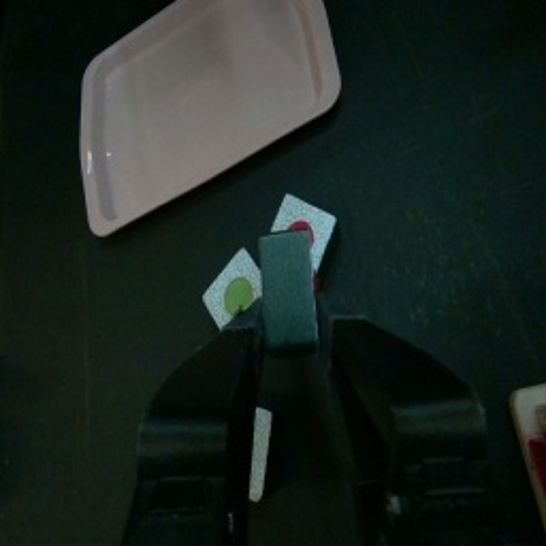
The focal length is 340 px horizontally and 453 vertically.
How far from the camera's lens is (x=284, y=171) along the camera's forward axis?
0.24 m

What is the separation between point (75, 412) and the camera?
0.24 metres

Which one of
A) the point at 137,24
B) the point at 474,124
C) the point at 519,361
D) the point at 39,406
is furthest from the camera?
the point at 137,24

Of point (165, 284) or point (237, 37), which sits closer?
point (165, 284)

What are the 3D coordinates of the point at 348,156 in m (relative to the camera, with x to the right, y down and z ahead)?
(0.051, -0.059, 0.232)

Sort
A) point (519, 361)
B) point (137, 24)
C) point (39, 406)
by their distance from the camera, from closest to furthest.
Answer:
1. point (519, 361)
2. point (39, 406)
3. point (137, 24)

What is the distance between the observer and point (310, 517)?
182 millimetres

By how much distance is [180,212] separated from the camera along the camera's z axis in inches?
10.20

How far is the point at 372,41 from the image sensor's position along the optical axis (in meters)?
0.25

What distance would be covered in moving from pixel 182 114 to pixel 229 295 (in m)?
0.14

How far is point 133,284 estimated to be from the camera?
0.25 m

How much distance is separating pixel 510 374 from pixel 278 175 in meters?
0.17

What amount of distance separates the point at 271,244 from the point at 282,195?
4.37 inches

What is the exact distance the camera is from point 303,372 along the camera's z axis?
0.20 meters

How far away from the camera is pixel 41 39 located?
378 mm

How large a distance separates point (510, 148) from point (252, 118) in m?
0.17

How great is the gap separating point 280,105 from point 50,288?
220mm

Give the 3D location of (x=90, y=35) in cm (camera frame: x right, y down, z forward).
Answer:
(-19.7, -18.9, 35.5)

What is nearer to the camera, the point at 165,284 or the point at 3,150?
the point at 165,284

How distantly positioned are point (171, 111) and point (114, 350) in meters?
0.16

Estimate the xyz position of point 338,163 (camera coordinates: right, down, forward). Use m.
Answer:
(0.044, -0.056, 0.232)

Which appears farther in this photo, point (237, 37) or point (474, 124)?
point (237, 37)

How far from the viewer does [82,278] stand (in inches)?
10.64
